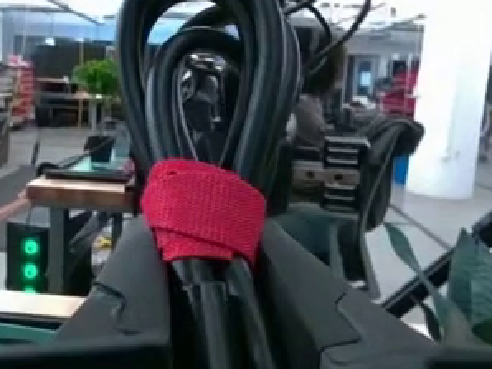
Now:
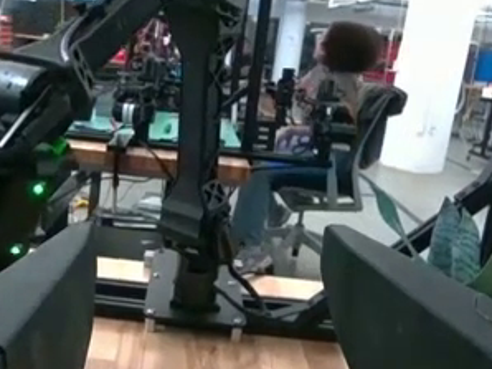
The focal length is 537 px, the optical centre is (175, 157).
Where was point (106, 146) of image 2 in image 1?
[125, 187]
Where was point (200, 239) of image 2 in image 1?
hidden
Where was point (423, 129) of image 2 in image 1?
[448, 154]
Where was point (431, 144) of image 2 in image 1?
[458, 169]
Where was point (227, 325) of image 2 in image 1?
hidden
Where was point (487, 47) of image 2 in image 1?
out of view
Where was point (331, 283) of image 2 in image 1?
on the gripper
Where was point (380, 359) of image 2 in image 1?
on the gripper
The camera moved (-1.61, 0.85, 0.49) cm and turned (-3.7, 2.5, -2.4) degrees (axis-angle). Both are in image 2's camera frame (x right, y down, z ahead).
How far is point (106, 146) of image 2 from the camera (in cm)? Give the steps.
Same point in image 1: (125, 187)
Lens distortion: small
With the camera's turn undone = (125, 187) rotated by (3.7, -2.5, 2.4) degrees = (101, 150)
Disparity in x = 101 - 106 = -5 px, too small to triangulate
Estimated depth: about 162.5 cm
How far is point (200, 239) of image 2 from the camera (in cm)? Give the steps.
Same point in image 1: hidden, so can't triangulate
Estimated depth: about 63.4 cm
